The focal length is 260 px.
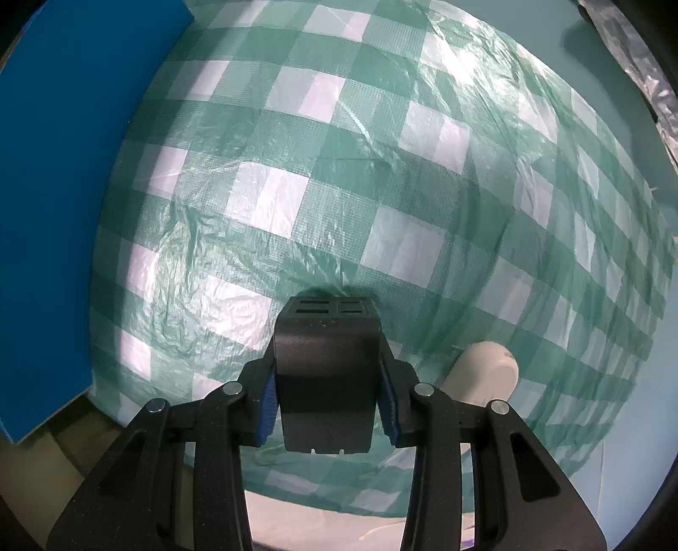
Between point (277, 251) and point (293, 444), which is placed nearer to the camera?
point (293, 444)

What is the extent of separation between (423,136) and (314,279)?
9.0 centimetres

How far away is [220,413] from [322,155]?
0.113 m

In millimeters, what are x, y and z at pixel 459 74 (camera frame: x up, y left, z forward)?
(115, -76, 103)

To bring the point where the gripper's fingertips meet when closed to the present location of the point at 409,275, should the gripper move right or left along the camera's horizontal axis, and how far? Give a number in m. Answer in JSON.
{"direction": "right", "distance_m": 0.038}

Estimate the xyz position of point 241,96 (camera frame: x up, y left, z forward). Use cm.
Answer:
(9.5, 4.6, 11.0)

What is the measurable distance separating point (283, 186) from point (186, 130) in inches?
2.72

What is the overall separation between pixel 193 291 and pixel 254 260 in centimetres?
4.0

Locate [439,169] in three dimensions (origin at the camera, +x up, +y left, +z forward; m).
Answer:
(0.052, -0.055, 0.113)

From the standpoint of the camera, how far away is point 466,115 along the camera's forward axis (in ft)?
0.353

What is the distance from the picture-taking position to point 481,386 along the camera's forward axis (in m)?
0.102

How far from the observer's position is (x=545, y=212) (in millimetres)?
113

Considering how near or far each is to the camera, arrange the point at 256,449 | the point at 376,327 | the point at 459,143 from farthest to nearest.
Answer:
the point at 256,449 → the point at 459,143 → the point at 376,327

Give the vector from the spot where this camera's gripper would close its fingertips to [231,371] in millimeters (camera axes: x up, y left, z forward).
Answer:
(-19, 56, 4)

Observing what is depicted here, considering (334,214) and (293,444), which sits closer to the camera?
(293,444)

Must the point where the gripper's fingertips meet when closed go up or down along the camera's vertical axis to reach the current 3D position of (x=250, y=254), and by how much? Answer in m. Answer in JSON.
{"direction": "up", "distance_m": 0.046}

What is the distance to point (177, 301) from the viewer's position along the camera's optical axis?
0.128 metres

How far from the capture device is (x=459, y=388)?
0.110 metres

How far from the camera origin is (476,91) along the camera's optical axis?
0.342 feet

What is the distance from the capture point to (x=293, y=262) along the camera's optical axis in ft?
0.403

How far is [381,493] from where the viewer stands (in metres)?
0.145

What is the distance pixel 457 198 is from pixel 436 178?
0.014 metres

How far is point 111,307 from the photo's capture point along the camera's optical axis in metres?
0.131

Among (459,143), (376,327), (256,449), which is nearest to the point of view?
(376,327)

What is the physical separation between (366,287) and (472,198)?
0.235 ft

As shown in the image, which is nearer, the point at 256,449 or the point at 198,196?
the point at 198,196

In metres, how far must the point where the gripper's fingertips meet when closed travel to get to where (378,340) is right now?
0.045
